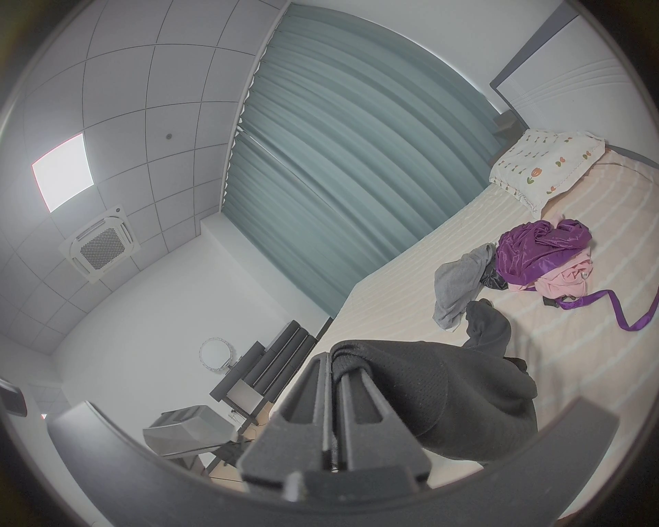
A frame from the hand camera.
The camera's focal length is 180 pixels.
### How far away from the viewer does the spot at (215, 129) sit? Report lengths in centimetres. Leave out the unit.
162

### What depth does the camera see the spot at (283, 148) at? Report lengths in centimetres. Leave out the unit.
175

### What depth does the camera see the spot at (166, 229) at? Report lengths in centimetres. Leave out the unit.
211

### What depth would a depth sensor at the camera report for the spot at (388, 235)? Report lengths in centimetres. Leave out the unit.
178

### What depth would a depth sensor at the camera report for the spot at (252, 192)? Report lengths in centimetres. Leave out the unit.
237

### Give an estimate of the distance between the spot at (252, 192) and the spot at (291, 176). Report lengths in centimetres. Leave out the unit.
82

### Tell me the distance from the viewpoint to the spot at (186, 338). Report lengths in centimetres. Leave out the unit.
209

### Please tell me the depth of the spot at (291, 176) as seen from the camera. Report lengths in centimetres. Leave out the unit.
191

